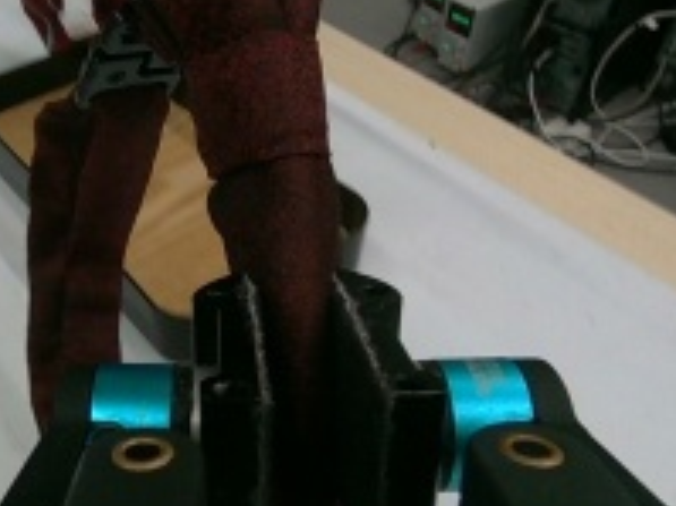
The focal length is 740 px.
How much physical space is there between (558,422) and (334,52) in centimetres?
42.0

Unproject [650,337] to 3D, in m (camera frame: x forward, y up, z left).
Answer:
(0.304, -0.033, -0.118)

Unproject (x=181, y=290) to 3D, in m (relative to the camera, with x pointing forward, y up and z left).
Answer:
(0.289, -0.015, 0.062)

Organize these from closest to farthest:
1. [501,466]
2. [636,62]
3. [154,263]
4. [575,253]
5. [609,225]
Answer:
[501,466] < [154,263] < [575,253] < [609,225] < [636,62]

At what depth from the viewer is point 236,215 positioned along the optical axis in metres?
0.088

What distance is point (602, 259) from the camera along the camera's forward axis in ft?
1.097

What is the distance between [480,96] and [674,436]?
1412 mm

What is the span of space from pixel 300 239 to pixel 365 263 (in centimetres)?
23.5

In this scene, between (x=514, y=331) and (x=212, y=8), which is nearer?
(x=212, y=8)

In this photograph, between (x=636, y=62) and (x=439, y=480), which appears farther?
(x=636, y=62)

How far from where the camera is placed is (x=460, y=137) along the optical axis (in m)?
0.422

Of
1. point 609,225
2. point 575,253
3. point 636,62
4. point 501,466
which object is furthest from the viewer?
point 636,62

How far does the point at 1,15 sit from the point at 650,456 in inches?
17.35

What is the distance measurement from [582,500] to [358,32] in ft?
6.284

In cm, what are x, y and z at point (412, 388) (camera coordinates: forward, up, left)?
(7.7, -1.4, -0.7)

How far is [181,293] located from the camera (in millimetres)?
288

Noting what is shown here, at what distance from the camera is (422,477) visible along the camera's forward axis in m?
0.078

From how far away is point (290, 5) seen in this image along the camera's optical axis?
0.087 m

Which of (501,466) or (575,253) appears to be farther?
(575,253)

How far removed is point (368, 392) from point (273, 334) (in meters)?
0.017

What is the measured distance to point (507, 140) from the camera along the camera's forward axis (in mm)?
427

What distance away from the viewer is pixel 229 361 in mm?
84

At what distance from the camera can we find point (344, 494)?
89mm
